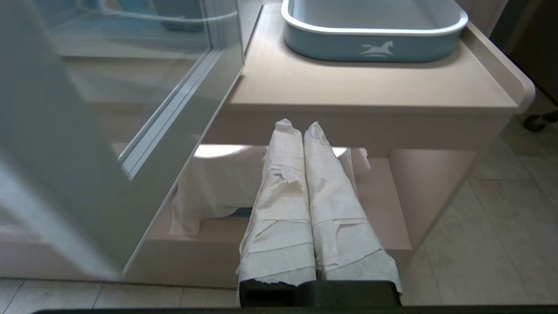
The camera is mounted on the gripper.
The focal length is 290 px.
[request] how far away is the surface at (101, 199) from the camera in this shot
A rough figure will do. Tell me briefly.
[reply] I'd say 22 centimetres.
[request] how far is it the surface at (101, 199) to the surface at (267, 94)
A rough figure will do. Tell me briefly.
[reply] Around 31 centimetres.
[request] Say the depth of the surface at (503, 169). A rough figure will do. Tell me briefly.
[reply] Around 151 centimetres.
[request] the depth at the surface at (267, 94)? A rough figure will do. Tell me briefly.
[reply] That's 48 centimetres.
